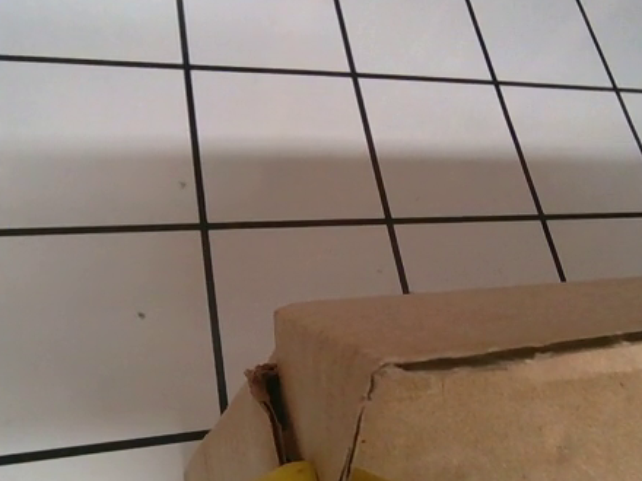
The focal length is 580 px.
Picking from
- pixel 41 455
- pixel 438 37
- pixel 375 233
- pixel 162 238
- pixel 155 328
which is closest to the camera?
pixel 41 455

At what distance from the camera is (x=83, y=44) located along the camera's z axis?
1.029 ft

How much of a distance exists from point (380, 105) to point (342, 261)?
4.28 inches

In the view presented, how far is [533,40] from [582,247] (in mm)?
162

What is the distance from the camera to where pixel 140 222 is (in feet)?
0.91

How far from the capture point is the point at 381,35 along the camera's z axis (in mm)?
379

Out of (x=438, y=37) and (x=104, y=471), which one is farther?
(x=438, y=37)

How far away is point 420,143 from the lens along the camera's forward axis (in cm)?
34.7

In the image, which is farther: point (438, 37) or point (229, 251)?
point (438, 37)

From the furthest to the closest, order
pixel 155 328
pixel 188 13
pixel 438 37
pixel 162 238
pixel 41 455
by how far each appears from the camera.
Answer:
1. pixel 438 37
2. pixel 188 13
3. pixel 162 238
4. pixel 155 328
5. pixel 41 455

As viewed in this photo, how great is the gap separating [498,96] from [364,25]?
98 millimetres

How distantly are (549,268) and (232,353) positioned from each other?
0.619 ft

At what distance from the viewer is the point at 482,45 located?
40.1 centimetres

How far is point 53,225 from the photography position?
264mm

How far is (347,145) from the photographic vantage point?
332mm

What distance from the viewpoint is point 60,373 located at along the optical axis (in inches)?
9.29

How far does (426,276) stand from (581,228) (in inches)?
4.50

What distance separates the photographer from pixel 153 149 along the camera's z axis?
0.973 ft

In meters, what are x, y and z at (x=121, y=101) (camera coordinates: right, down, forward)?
(-0.104, -0.072, 0.304)

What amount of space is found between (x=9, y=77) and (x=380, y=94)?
0.20m

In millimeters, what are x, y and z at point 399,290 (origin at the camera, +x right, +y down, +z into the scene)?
(40, 26, 298)

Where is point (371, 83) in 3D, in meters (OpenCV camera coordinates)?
(0.030, -0.094, 0.358)

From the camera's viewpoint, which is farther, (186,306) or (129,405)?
(186,306)
